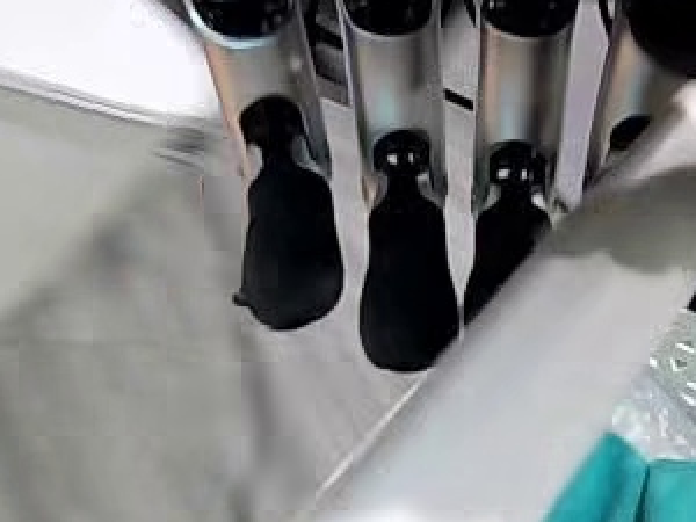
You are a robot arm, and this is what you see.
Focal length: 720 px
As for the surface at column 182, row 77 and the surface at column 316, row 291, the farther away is the surface at column 182, row 77.
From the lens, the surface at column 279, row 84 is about 0.13 m away.
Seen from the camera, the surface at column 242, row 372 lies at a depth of 1.03 m.
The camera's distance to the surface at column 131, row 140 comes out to 0.67 m.
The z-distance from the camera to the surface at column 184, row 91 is 0.71 m.
